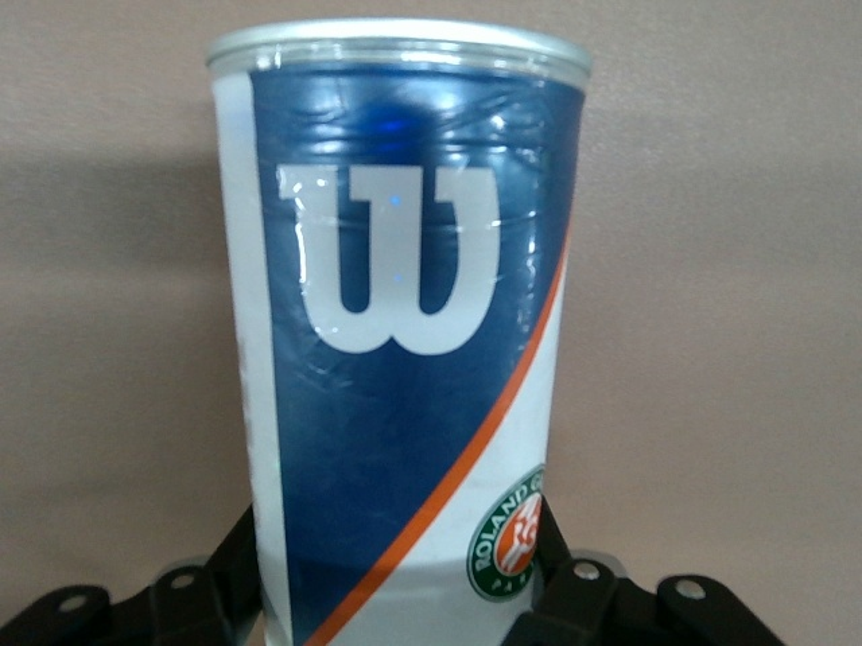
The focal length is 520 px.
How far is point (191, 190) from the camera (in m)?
0.15
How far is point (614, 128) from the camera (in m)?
0.15
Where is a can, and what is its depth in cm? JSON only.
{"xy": [399, 151], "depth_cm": 8.2}
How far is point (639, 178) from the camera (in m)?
0.16
